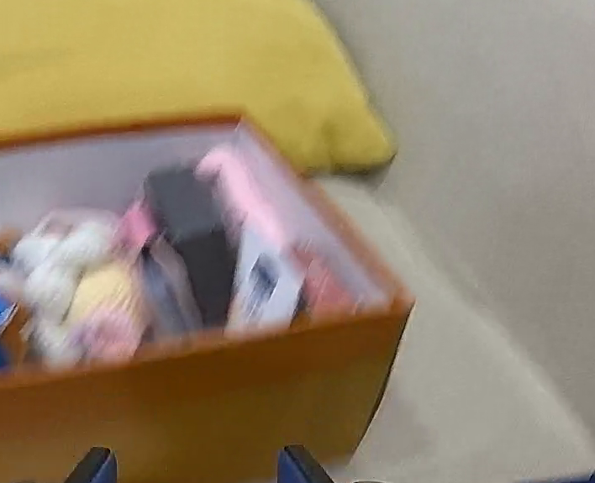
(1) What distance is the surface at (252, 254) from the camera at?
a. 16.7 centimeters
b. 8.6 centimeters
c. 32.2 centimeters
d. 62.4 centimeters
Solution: c.
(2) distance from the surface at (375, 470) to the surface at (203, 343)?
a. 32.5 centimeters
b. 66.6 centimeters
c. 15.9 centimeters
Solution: c.
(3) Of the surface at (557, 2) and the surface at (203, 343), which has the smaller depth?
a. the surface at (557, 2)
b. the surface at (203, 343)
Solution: b.
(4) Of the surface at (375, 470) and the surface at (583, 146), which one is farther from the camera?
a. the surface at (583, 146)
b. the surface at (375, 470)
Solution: a.
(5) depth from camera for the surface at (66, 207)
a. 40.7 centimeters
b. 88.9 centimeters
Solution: a.
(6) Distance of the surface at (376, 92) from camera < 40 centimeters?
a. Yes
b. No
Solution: b.
